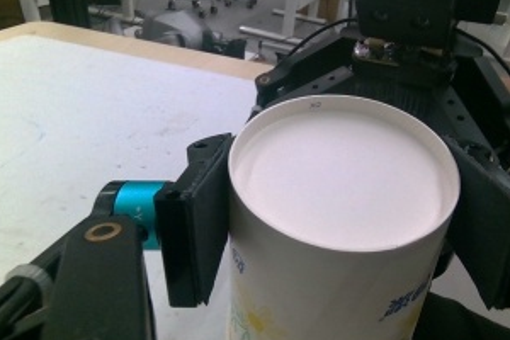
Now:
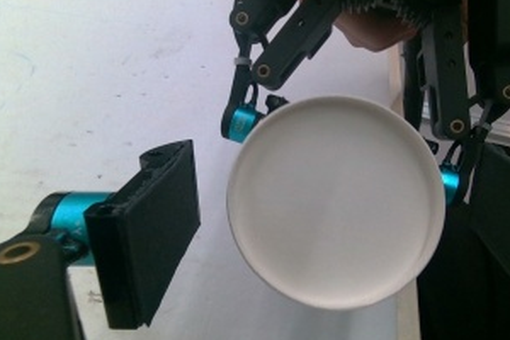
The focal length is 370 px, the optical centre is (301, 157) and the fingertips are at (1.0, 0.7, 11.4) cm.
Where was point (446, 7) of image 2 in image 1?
[442, 87]
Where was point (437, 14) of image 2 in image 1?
[437, 90]
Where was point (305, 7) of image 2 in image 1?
[318, 80]
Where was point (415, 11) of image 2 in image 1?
[414, 92]
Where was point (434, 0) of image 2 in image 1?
[430, 84]
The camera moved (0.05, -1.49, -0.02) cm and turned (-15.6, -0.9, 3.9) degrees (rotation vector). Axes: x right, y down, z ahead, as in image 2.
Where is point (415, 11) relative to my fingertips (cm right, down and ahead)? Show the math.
In image 1: (414, 92)
Lens distortion: small
Corrected for the turn = (414, 92) rotated by (15.6, 0.9, -3.9) degrees = (423, -30)
Disparity in y = -30 − 11 = -41 px
Pixels from centre = -30 − 157 = -187 px
Depth = (focal length × move down − pixels from centre × move ahead) / disparity = (370 × (-1.49) − (-187) × (-0.02)) / (-41) = (-551.3 − 3.74) / (-41) = -555.04 / (-41) = 13.5 cm
Right of the camera = (x − centre x) × depth / focal length = (415 − 301) × 13.5 / 370 = 4.2 cm
Down from the camera = (y − centre y) × depth / focal length = (11 − 157) × 13.5 / 370 = -5.3 cm
Offset = (right, down, depth) − fingertips = (4.2, -5.3, 13.5) − (1.0, 0.7, 11.4) = (3.2, -6.0, 2.1) cm
Between the fingers? no
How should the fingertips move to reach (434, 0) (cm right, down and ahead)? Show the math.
In image 1: (430, 84)
Lens distortion: small
Corrected for the turn = (430, 84) rotated by (15.6, 0.9, -3.9) degrees = (441, -41)
Disparity in y = -41 − 0 = -41 px
Pixels from centre = -41 − 157 = -198 px
Depth = (focal length × move down − pixels from centre × move ahead) / disparity = (370 × (-1.49) − (-198) × (-0.02)) / (-41) = (-551.3 − 3.96) / (-41) = -555.26 / (-41) = 13.5 cm
Right of the camera = (x − centre x) × depth / focal length = (434 − 301) × 13.5 / 370 = 4.9 cm
Down from the camera = (y − centre y) × depth / focal length = (0 − 157) × 13.5 / 370 = -5.7 cm
Offset = (right, down, depth) − fingertips = (4.9, -5.7, 13.5) − (1.0, 0.7, 11.4) = (3.9, -6.4, 2.1) cm
Between the fingers? no
